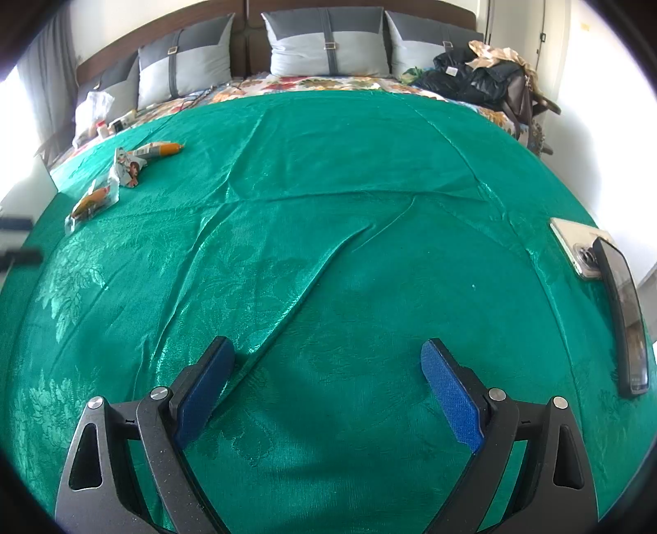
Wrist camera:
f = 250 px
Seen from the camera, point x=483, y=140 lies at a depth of 28.4 cm.
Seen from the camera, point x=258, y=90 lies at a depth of 72.1 cm.
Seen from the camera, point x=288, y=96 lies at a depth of 38.6 cm.
